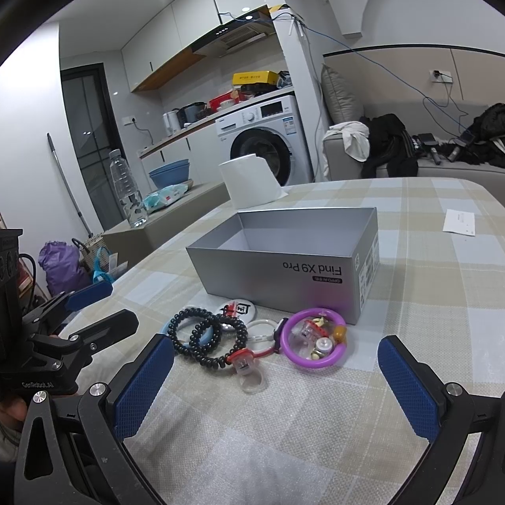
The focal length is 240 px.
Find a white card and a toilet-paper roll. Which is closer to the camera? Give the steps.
White card: at (458, 222), depth ≈ 28.1 cm
Toilet-paper roll: at (251, 183), depth ≈ 54.3 cm
Comparison: 28.1 < 54.3
Closer: white card
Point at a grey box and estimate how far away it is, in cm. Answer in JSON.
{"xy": [284, 259], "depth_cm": 19.1}
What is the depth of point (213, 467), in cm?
10.9
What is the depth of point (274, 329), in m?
0.206
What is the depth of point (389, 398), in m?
0.126
